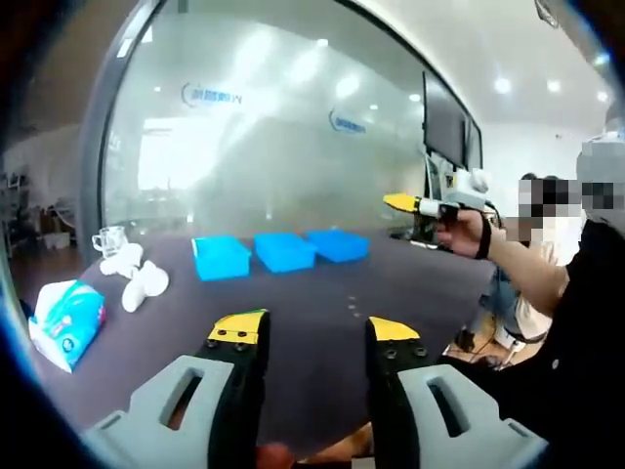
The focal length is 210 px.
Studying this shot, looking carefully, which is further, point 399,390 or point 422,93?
point 422,93

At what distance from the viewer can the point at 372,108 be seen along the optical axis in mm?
1004

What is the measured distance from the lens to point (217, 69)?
53.5 centimetres

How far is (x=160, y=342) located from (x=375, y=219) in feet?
3.768

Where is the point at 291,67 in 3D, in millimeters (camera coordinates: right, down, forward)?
(-117, -681, 697)

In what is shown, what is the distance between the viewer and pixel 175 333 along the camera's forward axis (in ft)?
0.646

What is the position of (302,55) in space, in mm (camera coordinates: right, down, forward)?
(-75, -779, 705)

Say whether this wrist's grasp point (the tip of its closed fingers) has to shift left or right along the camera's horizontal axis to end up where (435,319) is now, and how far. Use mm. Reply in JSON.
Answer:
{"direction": "right", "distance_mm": 195}

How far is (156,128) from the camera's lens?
47.8cm

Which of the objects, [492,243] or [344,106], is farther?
[344,106]

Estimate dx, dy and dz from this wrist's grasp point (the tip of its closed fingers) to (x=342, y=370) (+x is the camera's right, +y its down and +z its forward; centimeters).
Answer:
(2.8, 10.8, 6.2)

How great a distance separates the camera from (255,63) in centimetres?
60.7

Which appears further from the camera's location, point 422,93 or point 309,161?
point 422,93

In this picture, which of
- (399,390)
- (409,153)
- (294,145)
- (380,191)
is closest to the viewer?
(399,390)

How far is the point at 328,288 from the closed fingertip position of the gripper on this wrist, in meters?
0.277

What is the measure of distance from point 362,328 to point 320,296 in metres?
0.113

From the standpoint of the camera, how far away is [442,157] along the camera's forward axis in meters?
0.832

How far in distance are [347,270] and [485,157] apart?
141.99 inches

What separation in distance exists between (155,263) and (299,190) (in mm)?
612

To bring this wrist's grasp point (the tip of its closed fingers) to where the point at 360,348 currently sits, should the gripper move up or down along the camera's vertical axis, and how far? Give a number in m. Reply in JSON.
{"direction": "down", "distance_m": 0.103}

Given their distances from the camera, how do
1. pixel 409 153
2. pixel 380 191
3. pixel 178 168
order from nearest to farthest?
1. pixel 178 168
2. pixel 380 191
3. pixel 409 153

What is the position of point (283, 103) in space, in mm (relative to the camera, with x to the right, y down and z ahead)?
(-141, -497, 725)

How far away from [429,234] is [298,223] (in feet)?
1.923

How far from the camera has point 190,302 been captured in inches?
10.98

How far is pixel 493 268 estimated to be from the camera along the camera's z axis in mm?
499

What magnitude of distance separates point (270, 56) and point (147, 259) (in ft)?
2.846

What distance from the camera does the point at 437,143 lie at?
75.4 centimetres
